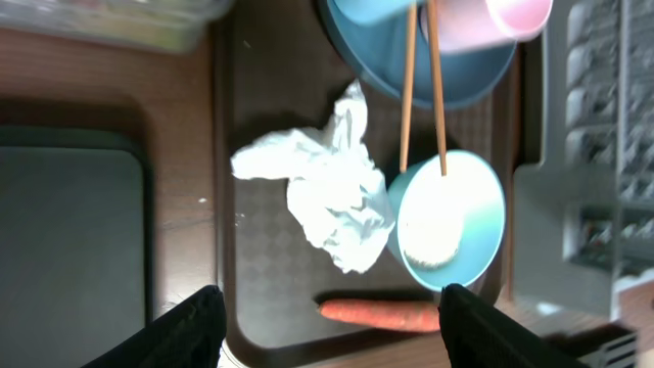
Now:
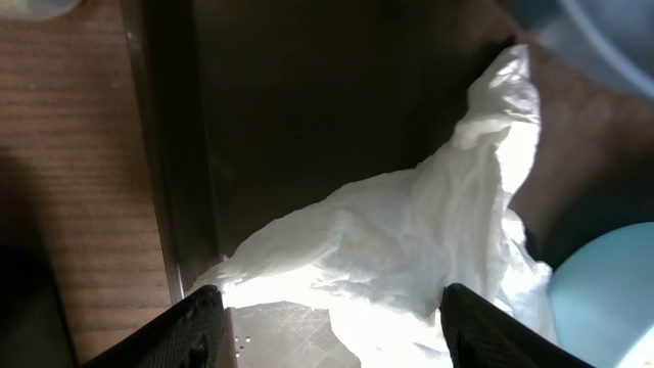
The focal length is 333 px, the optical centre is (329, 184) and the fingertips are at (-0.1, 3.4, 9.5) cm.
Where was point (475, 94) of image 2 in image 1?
[342, 95]
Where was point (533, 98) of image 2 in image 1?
[362, 96]
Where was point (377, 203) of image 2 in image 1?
[309, 137]
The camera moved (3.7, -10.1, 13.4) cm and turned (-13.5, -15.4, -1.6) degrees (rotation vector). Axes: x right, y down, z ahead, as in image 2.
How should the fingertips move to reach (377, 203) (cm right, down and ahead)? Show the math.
In image 1: (309, 137)
Lens distortion: small
Without the rotation = (309, 137) rotated by (13.5, 15.4, 1.6) degrees = (404, 51)
Disparity in y = 51 - 203 = -152 px
Pixels from centre = 51 - 184 = -133 px
Depth = (focal length * move down - pixels from centre * move ahead) / disparity = (333 * (-10.1) - (-133) * 13.4) / (-152) = (-3363.3 - (-1782.2)) / (-152) = -1581.1 / (-152) = 10.4 cm
Right of the camera = (x - centre x) * depth / focal length = (377 - 329) * 10.4 / 333 = 1.5 cm
Down from the camera = (y - centre y) * depth / focal length = (203 - 184) * 10.4 / 333 = 0.6 cm
From the fingertips = (right, down, depth) - fingertips = (1.5, 0.6, 10.4) - (-0.1, 3.4, 9.5) = (1.6, -2.8, 0.9) cm
Between the fingers? no
